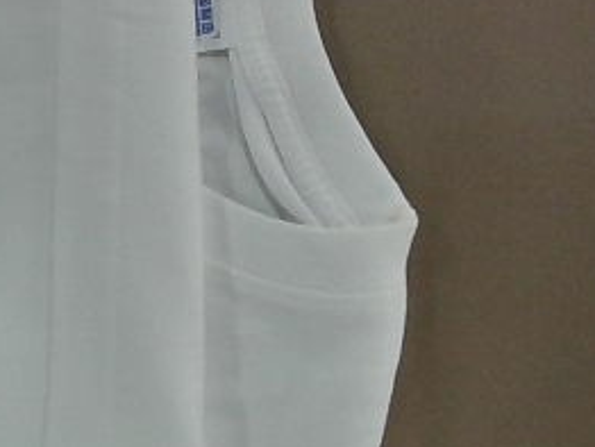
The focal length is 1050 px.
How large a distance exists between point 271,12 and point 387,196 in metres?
0.072

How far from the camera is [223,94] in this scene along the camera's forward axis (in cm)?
34.4

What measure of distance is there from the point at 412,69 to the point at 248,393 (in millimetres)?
118

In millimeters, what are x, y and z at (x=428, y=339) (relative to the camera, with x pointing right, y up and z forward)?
(41, -37, 337)

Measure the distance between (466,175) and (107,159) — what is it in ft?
0.384

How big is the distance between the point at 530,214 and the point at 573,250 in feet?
0.057

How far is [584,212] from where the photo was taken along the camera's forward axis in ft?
1.106

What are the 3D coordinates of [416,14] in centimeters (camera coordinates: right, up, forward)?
(3.9, 6.9, 34.4)

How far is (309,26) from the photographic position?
343 millimetres

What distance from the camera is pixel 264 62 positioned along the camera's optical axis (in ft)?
1.126

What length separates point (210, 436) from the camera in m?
0.336

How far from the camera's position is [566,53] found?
340 mm

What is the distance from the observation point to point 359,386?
1.092 ft

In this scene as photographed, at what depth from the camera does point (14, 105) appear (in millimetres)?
347

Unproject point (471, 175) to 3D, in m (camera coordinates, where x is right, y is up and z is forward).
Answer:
(0.056, 0.015, 0.340)

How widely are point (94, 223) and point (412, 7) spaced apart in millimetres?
126

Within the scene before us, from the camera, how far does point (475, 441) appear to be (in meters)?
0.334
